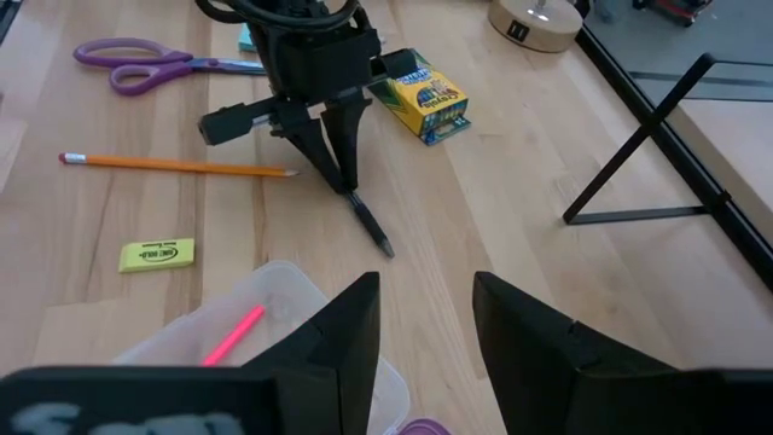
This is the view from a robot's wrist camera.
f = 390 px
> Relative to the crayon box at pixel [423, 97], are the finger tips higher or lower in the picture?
lower
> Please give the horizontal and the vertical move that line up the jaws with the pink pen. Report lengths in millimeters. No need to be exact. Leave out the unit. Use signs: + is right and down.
[-104, +103]
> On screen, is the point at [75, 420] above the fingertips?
no
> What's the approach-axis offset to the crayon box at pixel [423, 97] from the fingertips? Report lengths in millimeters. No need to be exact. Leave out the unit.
331
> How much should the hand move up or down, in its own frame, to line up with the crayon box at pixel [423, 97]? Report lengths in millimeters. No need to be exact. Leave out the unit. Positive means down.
-31
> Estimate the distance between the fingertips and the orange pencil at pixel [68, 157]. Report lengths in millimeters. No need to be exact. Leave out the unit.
340
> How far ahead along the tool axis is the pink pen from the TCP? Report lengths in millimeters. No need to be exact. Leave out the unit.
135
